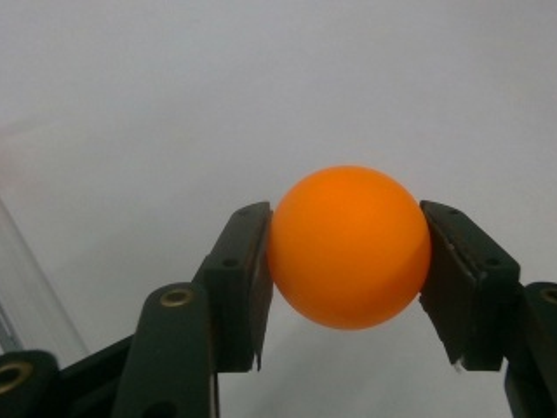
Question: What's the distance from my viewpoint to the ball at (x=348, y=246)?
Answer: 6.7cm

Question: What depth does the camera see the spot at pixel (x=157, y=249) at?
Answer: 18.8cm

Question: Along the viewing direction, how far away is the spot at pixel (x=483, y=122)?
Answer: 25.5cm

